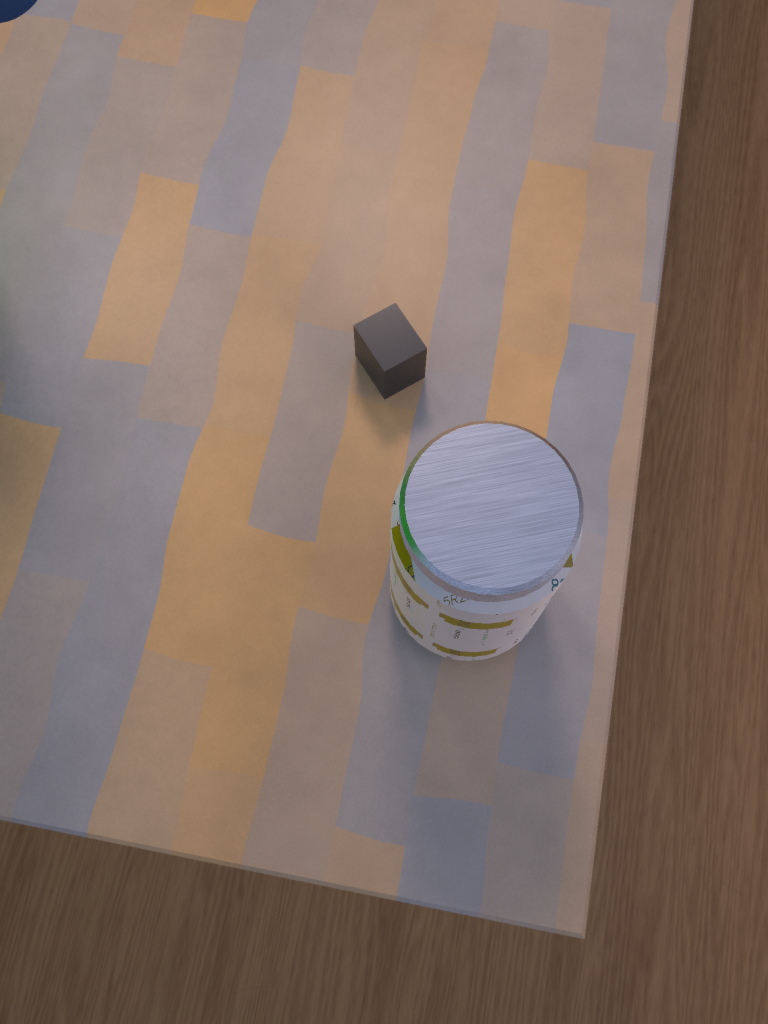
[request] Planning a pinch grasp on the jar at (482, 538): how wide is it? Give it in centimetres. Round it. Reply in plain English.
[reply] Approximately 7 centimetres.
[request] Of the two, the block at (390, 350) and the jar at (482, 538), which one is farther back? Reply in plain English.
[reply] Farther: the block
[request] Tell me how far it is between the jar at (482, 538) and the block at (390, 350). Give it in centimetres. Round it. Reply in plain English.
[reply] It's about 16 centimetres.
